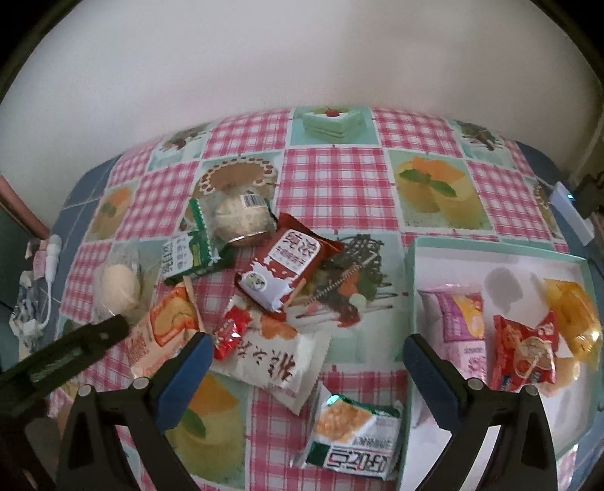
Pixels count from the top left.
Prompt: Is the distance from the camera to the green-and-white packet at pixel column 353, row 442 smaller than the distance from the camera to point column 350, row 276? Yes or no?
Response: yes

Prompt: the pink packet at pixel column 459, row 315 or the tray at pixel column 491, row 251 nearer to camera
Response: the pink packet

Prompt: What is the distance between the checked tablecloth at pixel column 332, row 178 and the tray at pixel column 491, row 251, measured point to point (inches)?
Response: approx. 7.3 inches

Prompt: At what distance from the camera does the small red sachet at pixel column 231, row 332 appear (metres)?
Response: approx. 0.159 metres

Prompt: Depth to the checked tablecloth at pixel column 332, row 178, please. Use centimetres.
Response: approx. 24.4 centimetres

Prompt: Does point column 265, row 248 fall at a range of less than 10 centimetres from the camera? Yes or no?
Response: no

